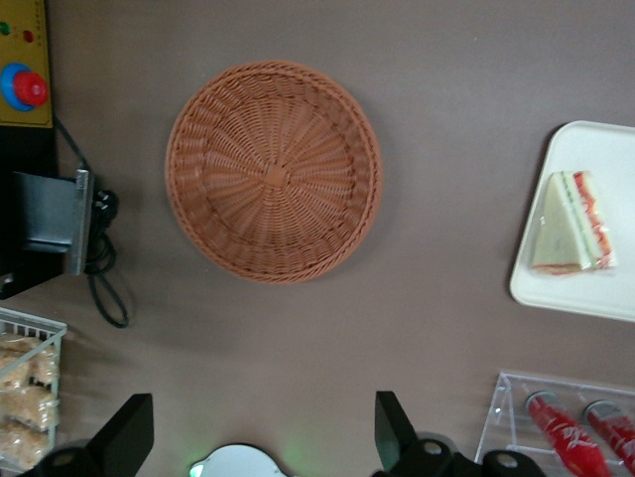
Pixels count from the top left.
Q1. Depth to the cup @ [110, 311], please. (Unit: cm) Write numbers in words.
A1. not in view

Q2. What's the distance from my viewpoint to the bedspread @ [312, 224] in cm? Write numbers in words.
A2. not in view

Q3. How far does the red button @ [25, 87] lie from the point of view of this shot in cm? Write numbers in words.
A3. forty-nine centimetres

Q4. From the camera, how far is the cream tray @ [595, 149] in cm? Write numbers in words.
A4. fifty-two centimetres

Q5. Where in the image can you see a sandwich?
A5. [571, 223]

